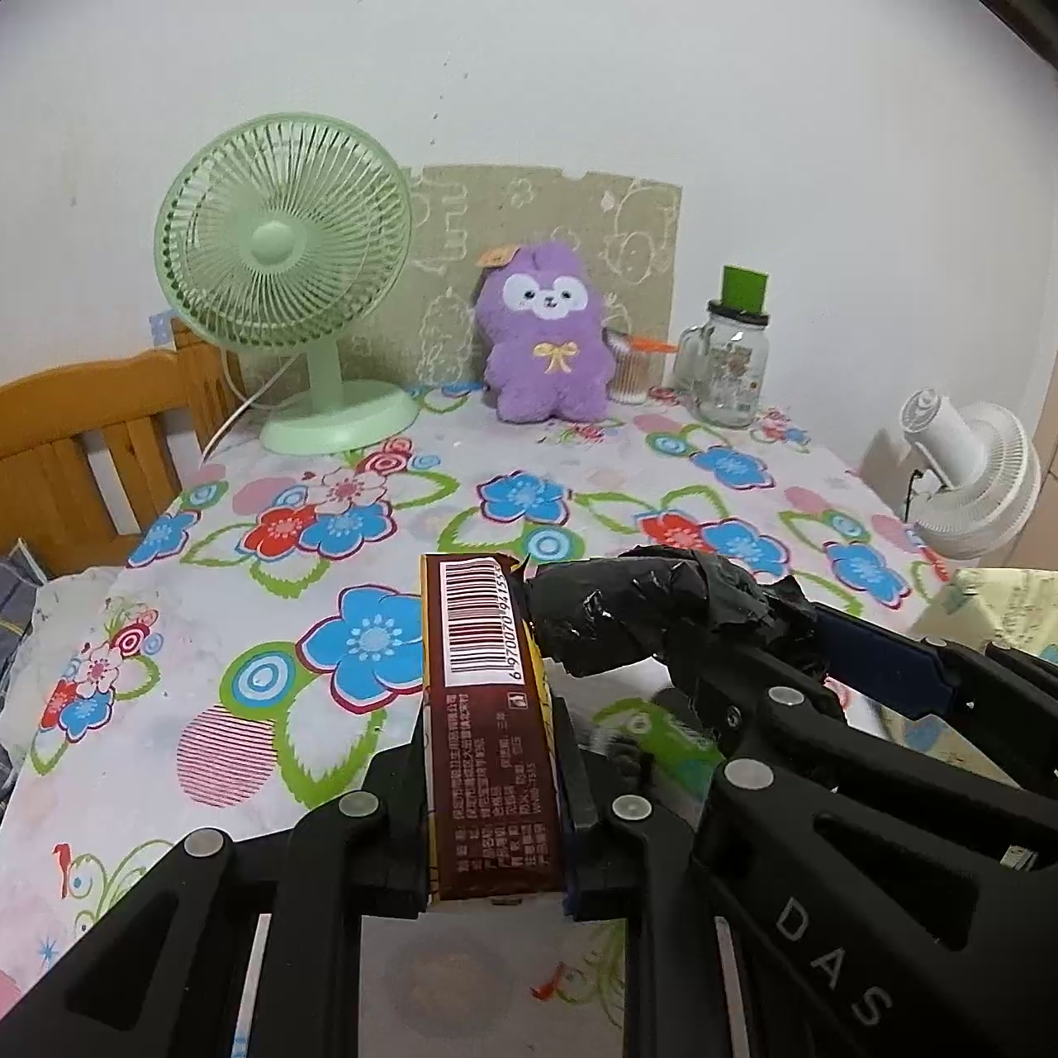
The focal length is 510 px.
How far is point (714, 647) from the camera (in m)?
0.10
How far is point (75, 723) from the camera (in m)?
0.22
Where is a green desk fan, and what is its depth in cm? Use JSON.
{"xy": [283, 229], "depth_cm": 28.8}
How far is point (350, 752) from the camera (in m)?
0.22
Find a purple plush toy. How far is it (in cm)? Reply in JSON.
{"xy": [549, 363], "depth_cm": 47.3}
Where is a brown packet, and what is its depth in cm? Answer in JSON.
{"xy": [494, 822], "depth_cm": 7.4}
